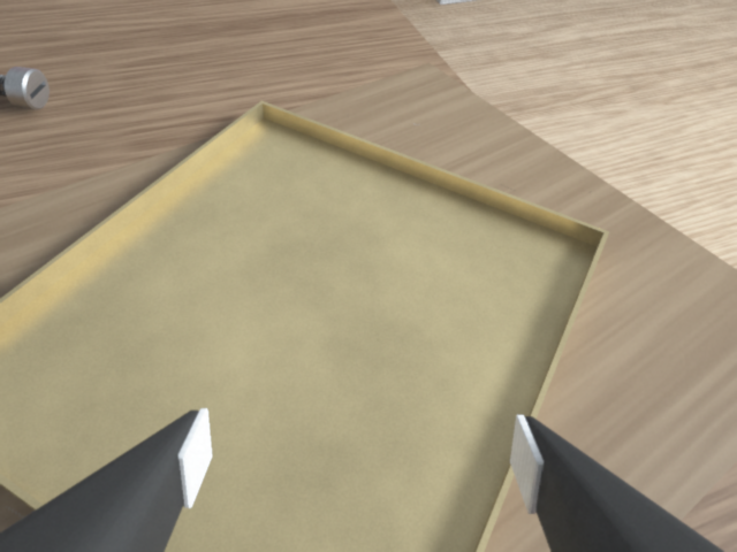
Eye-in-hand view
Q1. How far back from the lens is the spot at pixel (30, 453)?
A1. approx. 7.6 in

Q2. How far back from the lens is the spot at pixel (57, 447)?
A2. approx. 7.6 in

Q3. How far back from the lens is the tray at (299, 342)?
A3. approx. 9.0 in

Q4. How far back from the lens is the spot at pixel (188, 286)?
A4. approx. 9.6 in

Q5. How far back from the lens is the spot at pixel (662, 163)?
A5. approx. 54.4 in

